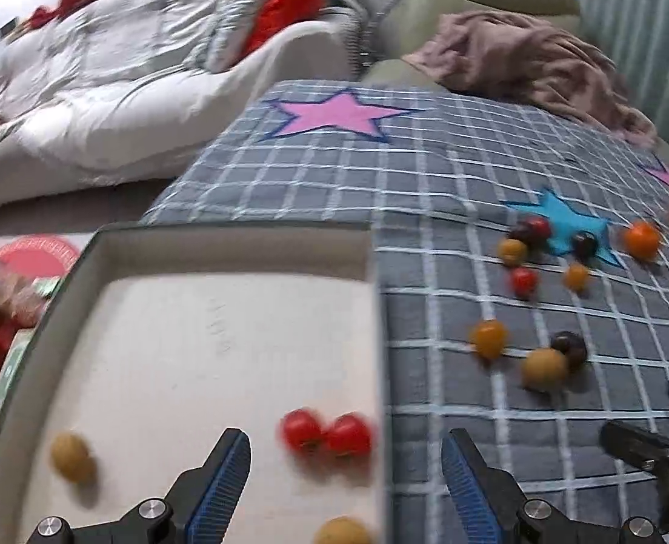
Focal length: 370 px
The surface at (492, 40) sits 31 in from the camera.
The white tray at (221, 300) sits 9 in from the camera.
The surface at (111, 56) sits 53 in from the camera.
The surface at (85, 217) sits 52 in from the camera.
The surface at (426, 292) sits 10 in from the camera.
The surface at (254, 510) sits 6 in from the camera.
